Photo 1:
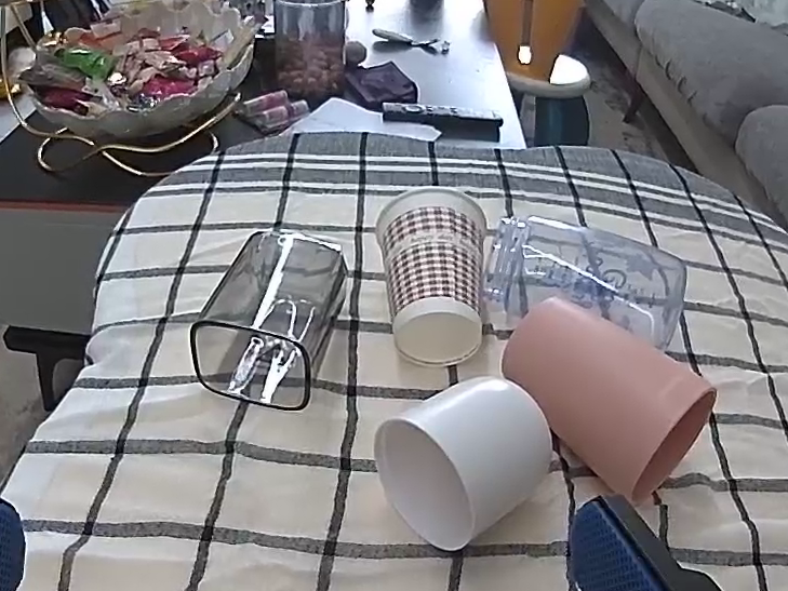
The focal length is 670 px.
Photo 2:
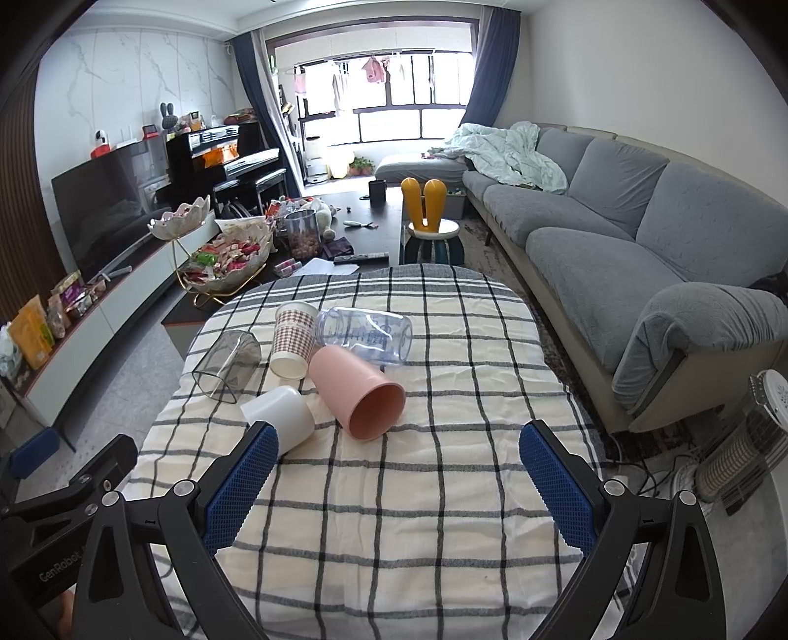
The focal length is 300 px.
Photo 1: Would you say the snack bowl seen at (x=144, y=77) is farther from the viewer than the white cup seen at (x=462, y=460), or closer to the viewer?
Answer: farther
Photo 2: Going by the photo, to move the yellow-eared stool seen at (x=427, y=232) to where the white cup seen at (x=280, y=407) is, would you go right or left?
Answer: left
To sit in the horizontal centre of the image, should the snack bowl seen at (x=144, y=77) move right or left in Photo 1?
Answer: right
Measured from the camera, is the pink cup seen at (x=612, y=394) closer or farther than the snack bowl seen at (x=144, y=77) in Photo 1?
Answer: closer
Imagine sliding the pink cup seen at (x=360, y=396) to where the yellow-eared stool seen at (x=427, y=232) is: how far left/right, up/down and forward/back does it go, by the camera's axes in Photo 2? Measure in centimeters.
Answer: right: 17.8 centimeters, up: 56.5 centimeters and forward: 110.9 centimeters
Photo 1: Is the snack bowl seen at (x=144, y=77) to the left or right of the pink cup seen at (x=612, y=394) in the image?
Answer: left
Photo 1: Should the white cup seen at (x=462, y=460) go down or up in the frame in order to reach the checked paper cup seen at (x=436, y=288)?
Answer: up
